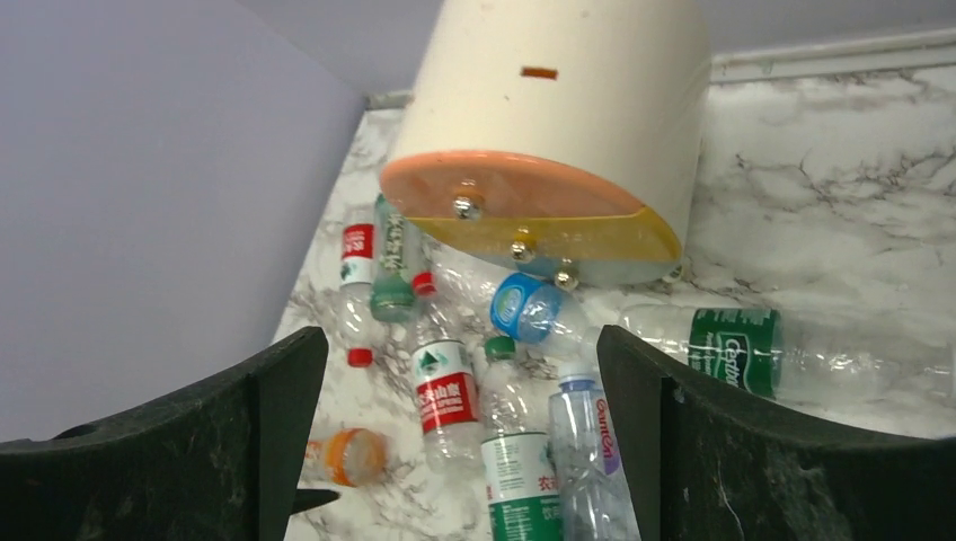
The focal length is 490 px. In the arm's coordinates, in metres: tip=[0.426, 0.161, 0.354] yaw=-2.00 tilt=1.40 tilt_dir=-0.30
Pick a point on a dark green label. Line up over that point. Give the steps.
Dark green label: pixel (735, 333)
Where the gripper would land: (714, 449)
Offset right in the picture ≈ 0.043 m
Offset up in the picture ≈ 0.069 m
Picture right, in the arm's axes = (cos(yaw), sin(yaw)) = (cos(-2.00), sin(-2.00)) = (-0.416, -0.909)
Picture up, in the arm's axes = (-sin(yaw), cos(yaw)) = (0.909, -0.416)
Move = offset right * picture right + offset up * picture up = 0.043 * (-0.416, -0.909) + 0.069 * (0.909, -0.416) = (0.045, -0.068) m
Target = tip + move = (0.426, 0.161) + (0.045, -0.068) = (0.471, 0.093) m
Length of the move = sqrt(0.045^2 + (-0.068)^2) = 0.082 m
Lined up already (within 0.02 m)? 0.082 >= 0.02, so no
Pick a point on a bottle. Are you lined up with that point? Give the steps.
Bottle: pixel (519, 470)
Where the gripper would land: (714, 449)
Offset right in the picture ≈ -0.149 m
Offset up in the picture ≈ -0.010 m
Picture right, in the arm's axes = (cos(yaw), sin(yaw)) = (cos(-2.00), sin(-2.00)) = (-0.416, -0.909)
Picture up, in the arm's axes = (-sin(yaw), cos(yaw)) = (0.909, -0.416)
Move = offset right * picture right + offset up * picture up = -0.149 * (-0.416, -0.909) + (-0.010) * (0.909, -0.416) = (0.053, 0.140) m
Target = tip + move = (0.426, 0.161) + (0.053, 0.140) = (0.479, 0.301) m
Length of the move = sqrt(0.053^2 + 0.140^2) = 0.150 m
Lined up (within 0.02 m)? 0.150 >= 0.02, so no
